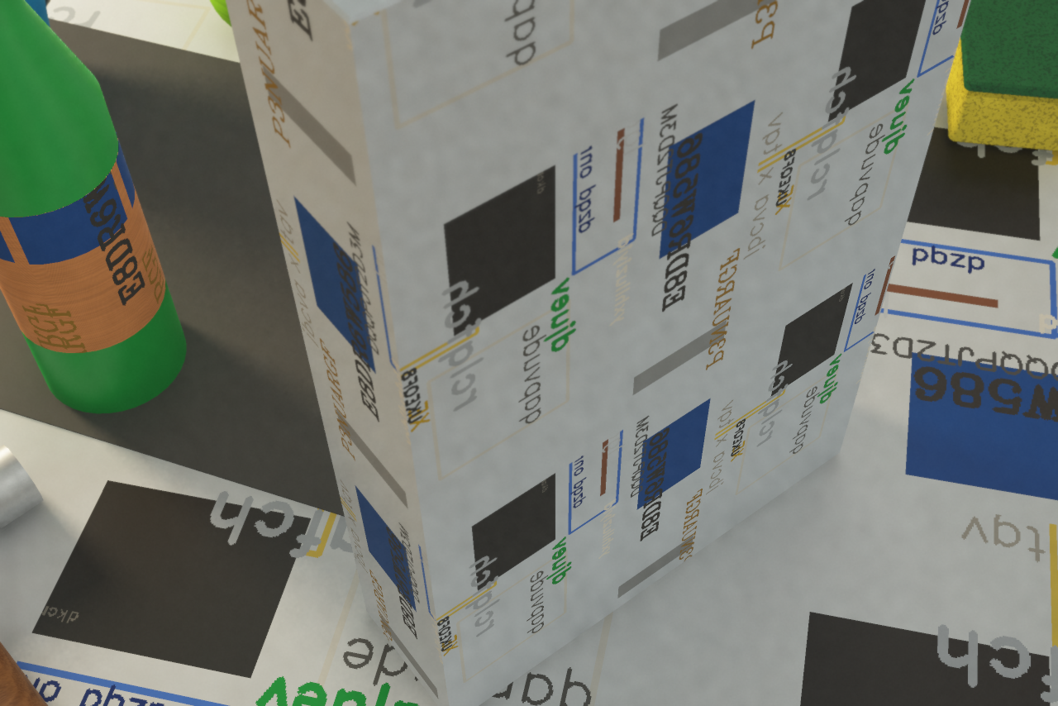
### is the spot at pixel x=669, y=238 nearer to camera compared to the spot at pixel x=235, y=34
no

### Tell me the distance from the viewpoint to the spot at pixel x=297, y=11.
about 0.252 m

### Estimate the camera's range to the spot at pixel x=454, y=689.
about 0.448 m

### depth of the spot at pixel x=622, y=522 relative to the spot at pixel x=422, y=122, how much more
about 0.185 m

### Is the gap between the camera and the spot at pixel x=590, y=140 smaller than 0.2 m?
no

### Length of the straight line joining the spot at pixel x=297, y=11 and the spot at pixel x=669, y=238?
about 0.130 m

